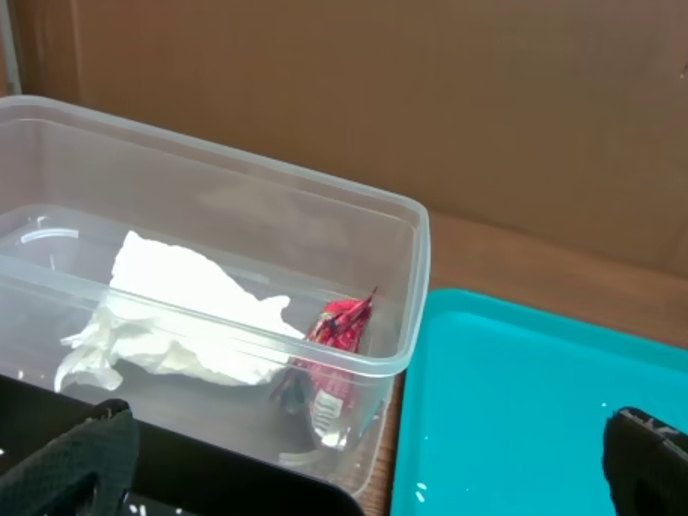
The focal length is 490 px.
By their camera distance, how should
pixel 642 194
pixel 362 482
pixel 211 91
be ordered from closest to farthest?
1. pixel 362 482
2. pixel 642 194
3. pixel 211 91

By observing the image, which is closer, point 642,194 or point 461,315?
point 461,315

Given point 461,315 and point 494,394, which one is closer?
point 494,394

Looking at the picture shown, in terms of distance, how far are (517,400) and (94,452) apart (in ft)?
1.05

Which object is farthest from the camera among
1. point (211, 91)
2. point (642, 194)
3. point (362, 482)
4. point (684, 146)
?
point (211, 91)

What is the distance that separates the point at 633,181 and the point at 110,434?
0.61 metres

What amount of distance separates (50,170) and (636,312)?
566mm

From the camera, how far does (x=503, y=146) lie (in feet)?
1.86

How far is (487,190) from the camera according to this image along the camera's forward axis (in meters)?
0.60

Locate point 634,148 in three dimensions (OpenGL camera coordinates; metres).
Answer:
(0.332, 0.126, -0.536)

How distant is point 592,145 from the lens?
54.4 centimetres

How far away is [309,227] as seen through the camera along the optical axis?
14.92 inches

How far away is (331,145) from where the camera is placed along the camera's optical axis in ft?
2.02

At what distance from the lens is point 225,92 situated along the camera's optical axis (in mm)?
615

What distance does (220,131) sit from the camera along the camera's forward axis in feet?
2.11

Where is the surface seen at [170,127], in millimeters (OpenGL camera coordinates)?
(-228, 173, -658)

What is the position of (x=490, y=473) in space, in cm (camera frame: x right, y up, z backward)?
(8.9, -13.1, -29.2)

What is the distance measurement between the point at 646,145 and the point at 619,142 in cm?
3.0

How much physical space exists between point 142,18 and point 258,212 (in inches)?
14.88

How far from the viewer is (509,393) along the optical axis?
13.98 inches

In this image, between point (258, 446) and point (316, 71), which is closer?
point (258, 446)

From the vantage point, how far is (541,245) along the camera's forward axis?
592 millimetres

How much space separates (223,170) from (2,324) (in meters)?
0.17
